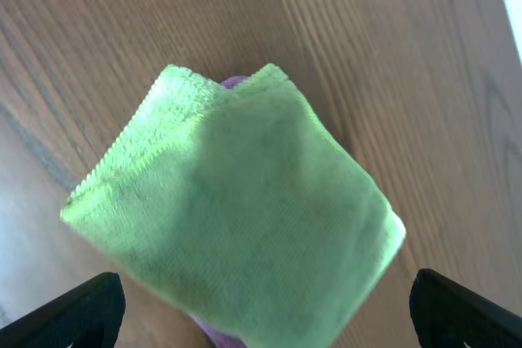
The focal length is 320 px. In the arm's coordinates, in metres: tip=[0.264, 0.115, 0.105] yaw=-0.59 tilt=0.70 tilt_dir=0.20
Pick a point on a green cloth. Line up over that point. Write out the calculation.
Green cloth: at (227, 203)
Spot straight below the gripper: (205, 255)
Offset right in the picture ≈ 0.012 m
Offset up in the picture ≈ 0.022 m
Picture right, in the arm's axes = (cos(yaw), sin(yaw)) = (cos(-0.59), sin(-0.59)) = (0.831, -0.556)
Picture up, in the arm's axes = (-sin(yaw), cos(yaw)) = (0.556, 0.831)
Move = offset right × picture right + offset up × picture up = 0.012 × (0.831, -0.556) + 0.022 × (0.556, 0.831) = (0.022, 0.012) m
Target = tip + move = (0.264, 0.115) + (0.022, 0.012) = (0.286, 0.127) m
Distance to move = √(0.022² + 0.012²) = 0.025 m
Already lined up (within 0.02 m)? 0.025 ≥ 0.02, so no
